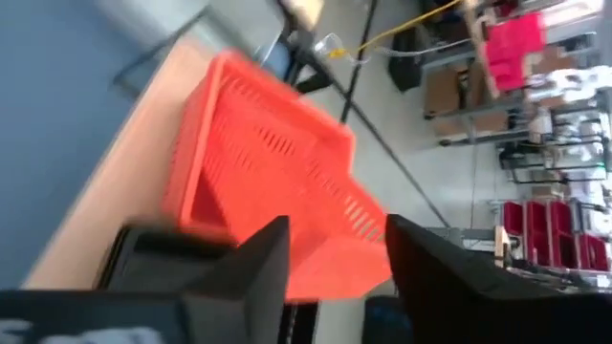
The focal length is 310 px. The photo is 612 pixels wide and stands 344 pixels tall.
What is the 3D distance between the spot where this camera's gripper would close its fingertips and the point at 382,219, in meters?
0.124

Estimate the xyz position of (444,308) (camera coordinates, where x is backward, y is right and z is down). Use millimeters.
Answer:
(-69, 31, 30)

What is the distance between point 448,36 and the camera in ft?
9.448

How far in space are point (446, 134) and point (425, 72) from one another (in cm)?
81.9

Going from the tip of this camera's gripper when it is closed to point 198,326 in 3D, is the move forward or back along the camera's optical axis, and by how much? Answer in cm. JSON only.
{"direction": "back", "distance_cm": 7.1}

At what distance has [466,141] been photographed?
3.521m

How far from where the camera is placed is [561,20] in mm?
2941

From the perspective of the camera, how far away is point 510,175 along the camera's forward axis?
514.1 centimetres

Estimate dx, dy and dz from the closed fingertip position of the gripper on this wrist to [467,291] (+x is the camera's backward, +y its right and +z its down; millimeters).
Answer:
(49, 21, 5)

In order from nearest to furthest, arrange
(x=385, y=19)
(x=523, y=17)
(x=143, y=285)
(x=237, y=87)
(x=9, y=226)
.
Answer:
(x=143, y=285), (x=237, y=87), (x=9, y=226), (x=523, y=17), (x=385, y=19)

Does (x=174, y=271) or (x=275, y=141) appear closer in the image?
(x=174, y=271)

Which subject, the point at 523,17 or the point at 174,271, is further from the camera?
the point at 523,17

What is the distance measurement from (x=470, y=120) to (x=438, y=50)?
825 mm

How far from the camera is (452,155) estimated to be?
13.053 ft

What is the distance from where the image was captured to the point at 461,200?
13.239 feet

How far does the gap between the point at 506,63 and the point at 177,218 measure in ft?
9.342

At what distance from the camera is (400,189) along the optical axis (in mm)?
2784

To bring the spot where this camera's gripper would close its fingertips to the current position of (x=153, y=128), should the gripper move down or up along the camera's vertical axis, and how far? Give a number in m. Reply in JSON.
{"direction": "up", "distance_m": 0.051}

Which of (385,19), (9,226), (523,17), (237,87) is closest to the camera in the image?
(237,87)

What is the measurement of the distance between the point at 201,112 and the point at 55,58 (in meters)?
0.222

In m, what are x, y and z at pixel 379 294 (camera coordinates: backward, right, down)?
(-2.646, 0.613, 1.041)

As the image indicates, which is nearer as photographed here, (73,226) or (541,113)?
(73,226)

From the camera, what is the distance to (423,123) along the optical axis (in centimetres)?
329.4

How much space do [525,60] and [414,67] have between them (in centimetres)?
82.8

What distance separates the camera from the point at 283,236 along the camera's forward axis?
0.088 meters

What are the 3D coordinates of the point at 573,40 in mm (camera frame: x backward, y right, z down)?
(-3020, 2617, -1311)

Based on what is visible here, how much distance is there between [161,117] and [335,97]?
193.2 cm
